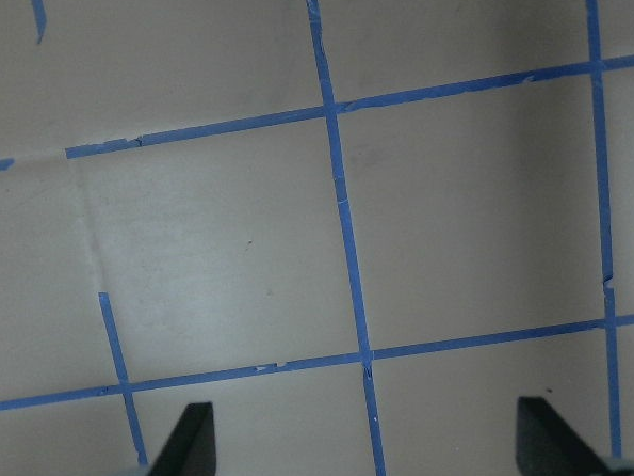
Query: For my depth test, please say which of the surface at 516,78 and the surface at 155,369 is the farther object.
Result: The surface at 155,369 is deeper.
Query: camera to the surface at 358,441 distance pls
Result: It's roughly 50.7 cm from the lens.
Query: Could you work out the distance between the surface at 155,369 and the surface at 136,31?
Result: Approximately 32.1 cm.
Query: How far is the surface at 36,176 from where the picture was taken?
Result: Roughly 46.9 cm from the viewpoint.
